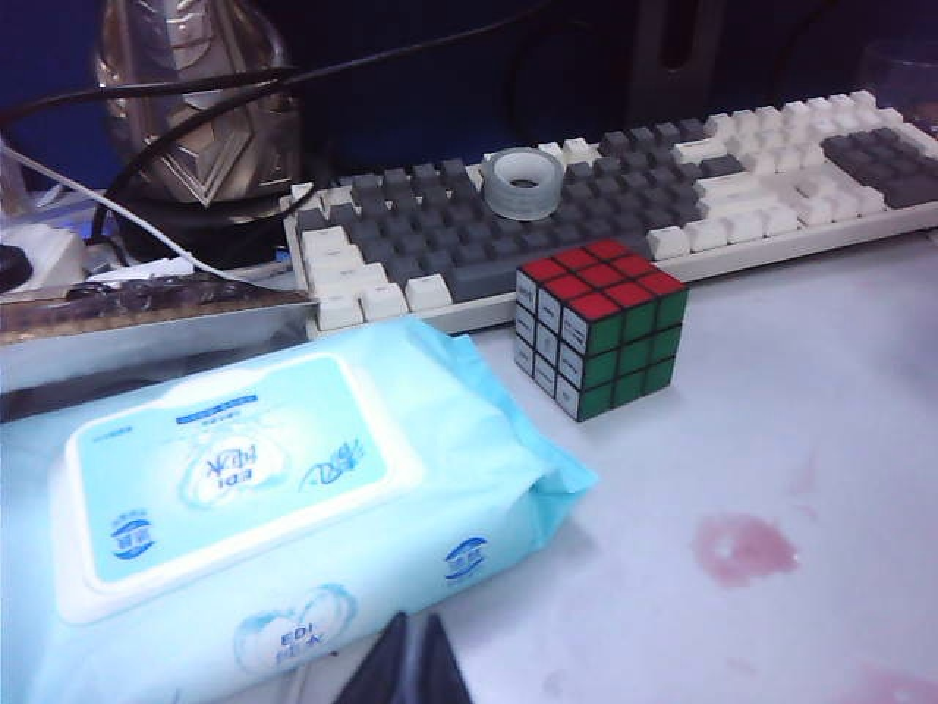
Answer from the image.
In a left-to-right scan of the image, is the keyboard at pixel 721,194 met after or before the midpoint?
after
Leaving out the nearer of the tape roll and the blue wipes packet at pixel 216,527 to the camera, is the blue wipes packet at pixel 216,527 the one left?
no
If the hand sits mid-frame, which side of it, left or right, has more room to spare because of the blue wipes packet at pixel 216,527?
right
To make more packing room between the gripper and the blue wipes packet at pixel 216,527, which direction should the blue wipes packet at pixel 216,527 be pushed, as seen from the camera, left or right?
left
